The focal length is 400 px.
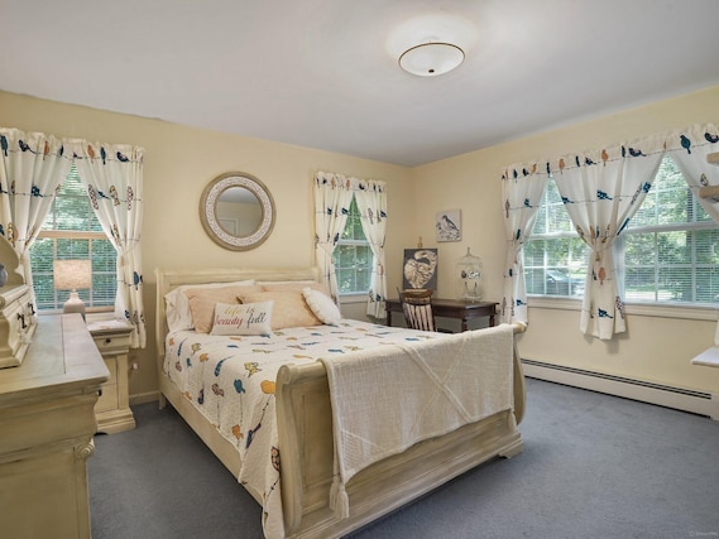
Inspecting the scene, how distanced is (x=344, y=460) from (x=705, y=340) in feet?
10.1

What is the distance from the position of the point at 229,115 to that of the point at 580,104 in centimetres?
288

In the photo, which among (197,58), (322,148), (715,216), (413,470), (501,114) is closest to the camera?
(413,470)

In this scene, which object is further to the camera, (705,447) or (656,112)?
(656,112)

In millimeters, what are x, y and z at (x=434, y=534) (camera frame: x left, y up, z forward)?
(-314, -1123, 1688)

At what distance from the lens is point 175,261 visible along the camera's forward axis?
3.50 metres

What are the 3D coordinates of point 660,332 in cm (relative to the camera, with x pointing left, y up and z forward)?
(-243, -51, 326)

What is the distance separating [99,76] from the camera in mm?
2575

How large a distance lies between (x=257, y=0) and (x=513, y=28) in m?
1.34

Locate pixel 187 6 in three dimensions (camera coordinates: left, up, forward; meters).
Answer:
(0.84, 1.28, 1.92)

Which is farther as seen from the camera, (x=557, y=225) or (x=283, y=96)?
(x=557, y=225)

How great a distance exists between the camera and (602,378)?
3515 millimetres

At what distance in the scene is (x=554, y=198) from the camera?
155 inches

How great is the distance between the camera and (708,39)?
7.59 feet

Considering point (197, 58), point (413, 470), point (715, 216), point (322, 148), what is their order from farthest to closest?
1. point (322, 148)
2. point (715, 216)
3. point (197, 58)
4. point (413, 470)

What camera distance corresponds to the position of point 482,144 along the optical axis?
14.1ft

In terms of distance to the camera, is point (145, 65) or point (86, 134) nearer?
point (145, 65)

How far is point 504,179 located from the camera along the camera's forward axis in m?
4.15

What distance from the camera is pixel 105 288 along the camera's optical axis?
322cm

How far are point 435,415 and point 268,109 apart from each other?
104 inches

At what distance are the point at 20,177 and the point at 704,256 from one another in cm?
509

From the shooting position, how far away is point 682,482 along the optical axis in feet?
6.83

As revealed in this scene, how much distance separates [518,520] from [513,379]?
2.79 ft
